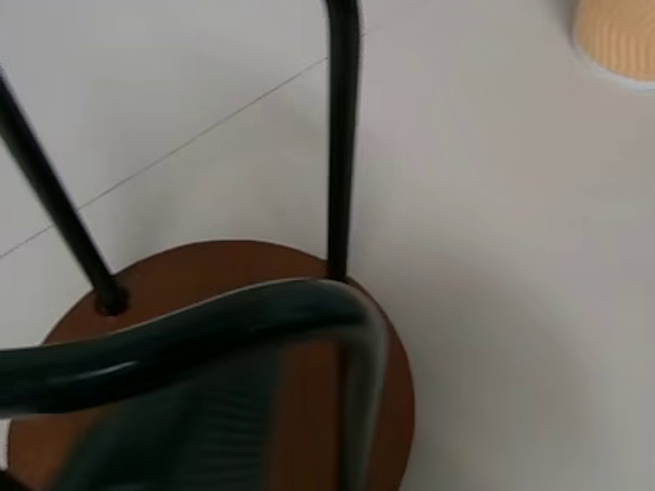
Of pixel x=535, y=335 and pixel x=532, y=25, the camera is farther from pixel x=532, y=25.
In camera coordinates, pixel x=642, y=65 has a depth of 0.26 m.
Pixel x=215, y=282 appears at a camera distance of 0.21 m.
Pixel x=117, y=439 appears at a camera distance of 0.07 m.
From the camera's viewpoint, the closer of pixel x=631, y=96 and pixel x=5, y=478 is pixel x=5, y=478.
From pixel x=215, y=282 to pixel x=532, y=25 it is 0.19 m.
